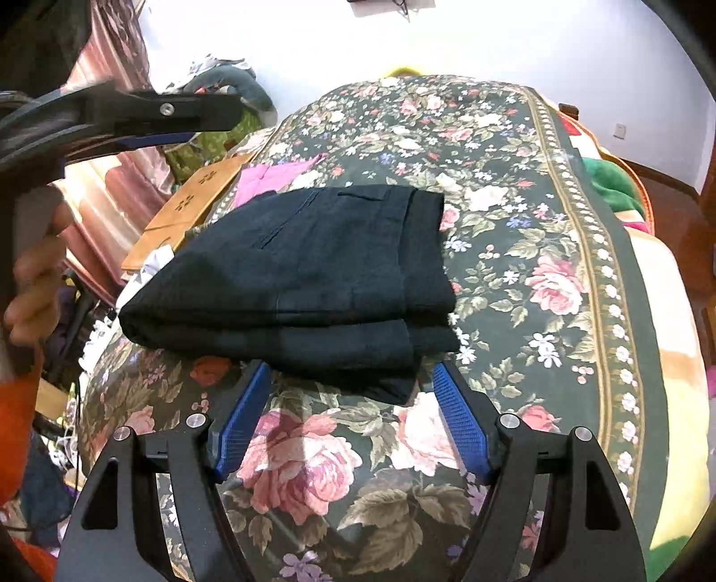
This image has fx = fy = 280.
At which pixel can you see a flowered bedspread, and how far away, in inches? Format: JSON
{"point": [537, 223], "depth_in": 8.6}

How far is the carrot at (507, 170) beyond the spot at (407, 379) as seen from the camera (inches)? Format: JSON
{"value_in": null}

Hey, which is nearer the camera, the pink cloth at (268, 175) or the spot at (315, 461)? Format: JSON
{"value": "spot at (315, 461)"}

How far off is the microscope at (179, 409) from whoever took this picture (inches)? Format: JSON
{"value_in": null}

